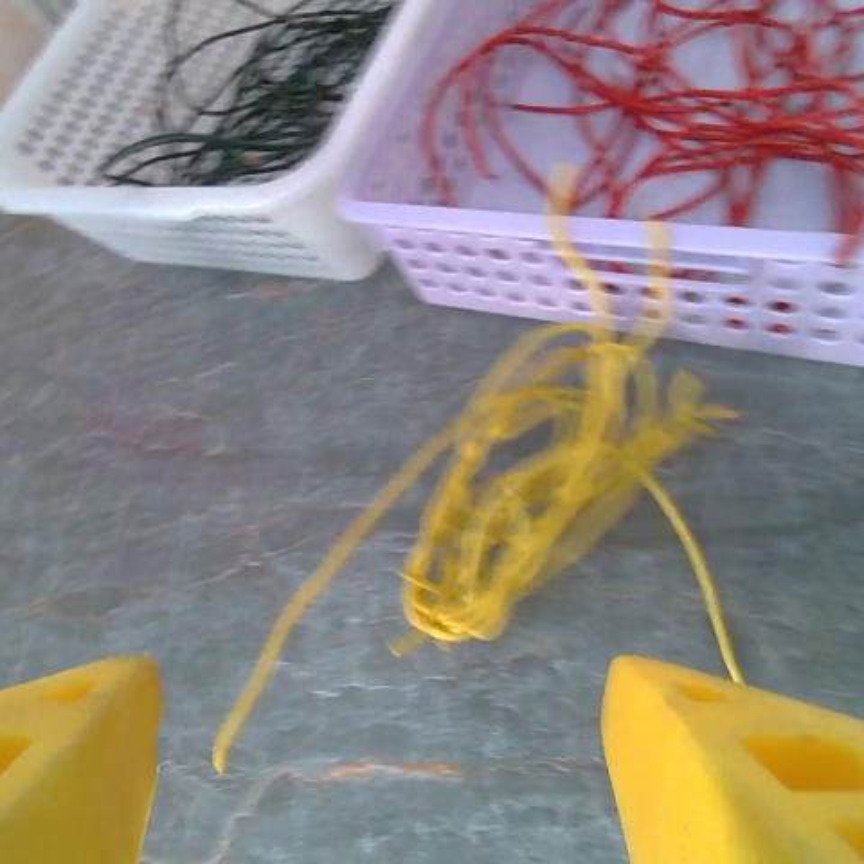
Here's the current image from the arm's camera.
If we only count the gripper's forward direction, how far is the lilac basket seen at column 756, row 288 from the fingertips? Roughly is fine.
The lilac basket seen at column 756, row 288: 17 cm.
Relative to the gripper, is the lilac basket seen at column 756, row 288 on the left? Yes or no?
No.
